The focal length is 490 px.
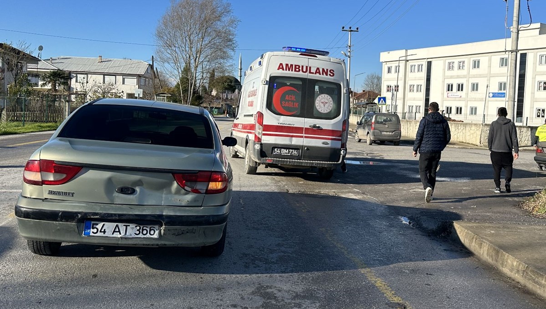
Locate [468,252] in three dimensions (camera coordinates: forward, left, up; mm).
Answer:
(6046, -2395, -1200)

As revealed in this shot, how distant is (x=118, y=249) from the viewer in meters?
5.24

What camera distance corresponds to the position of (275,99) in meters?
10.7

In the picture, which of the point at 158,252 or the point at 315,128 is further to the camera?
the point at 315,128

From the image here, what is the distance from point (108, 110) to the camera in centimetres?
533

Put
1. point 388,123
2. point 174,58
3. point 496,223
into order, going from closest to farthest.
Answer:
1. point 496,223
2. point 388,123
3. point 174,58

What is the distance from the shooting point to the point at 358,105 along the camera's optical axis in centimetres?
7956

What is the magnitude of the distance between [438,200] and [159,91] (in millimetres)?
65091

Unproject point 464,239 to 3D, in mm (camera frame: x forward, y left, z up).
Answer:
(6315, -2449, -1090)

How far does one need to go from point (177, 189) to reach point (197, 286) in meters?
0.86

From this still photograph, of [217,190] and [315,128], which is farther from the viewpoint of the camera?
[315,128]

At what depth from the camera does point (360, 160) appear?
16733mm

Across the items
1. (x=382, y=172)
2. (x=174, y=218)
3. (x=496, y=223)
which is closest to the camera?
(x=174, y=218)

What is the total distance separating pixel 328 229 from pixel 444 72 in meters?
73.3

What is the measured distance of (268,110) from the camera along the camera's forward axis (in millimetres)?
10648

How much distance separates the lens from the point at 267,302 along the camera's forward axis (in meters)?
4.00

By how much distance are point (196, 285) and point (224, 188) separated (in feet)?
2.92

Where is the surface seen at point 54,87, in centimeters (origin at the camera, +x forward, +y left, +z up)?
(5535, 2458, 755)

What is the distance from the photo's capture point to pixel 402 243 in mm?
6238

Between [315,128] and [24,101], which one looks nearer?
[315,128]

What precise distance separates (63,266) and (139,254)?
761 millimetres

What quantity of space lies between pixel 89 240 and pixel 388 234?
3994 mm

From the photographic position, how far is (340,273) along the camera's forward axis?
16.0ft
